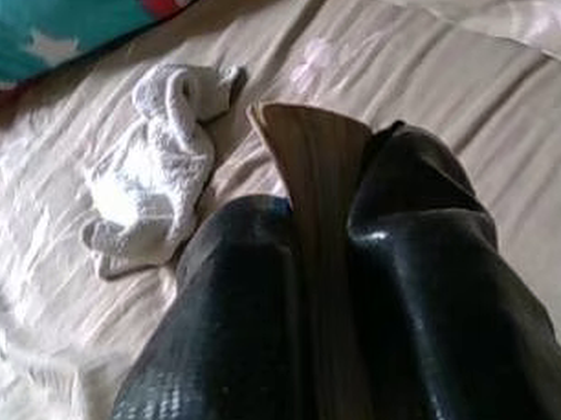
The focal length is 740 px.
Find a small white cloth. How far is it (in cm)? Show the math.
Position in the image: (149, 178)
Opposite edges: (120, 273), (182, 66)
Apparent size = √((182 - 120)² + (273 - 66)²) = 216 px
True size ≈ 16.8 cm
Distance = focal length · true size / apparent size = 740 · 16.8 / 216 = 57.6 cm
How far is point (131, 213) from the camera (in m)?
0.543
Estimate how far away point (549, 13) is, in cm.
33.2
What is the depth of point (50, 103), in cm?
78.6
